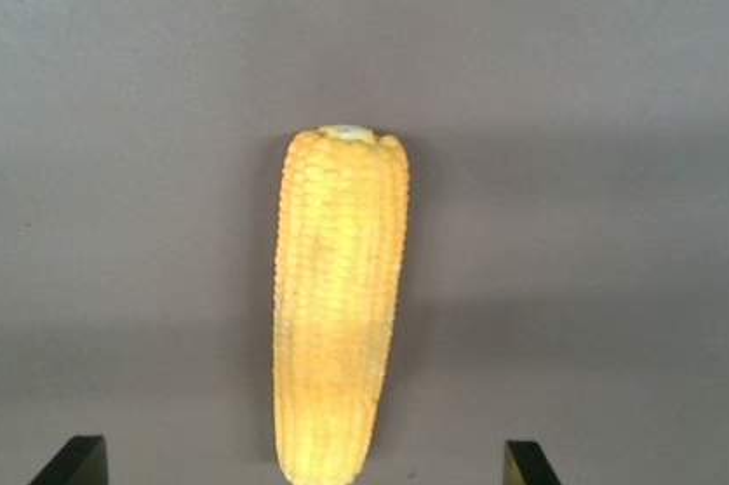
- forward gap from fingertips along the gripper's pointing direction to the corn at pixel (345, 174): 0.100 meters
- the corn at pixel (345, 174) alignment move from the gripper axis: right: 0.008 meters; up: 0.062 meters
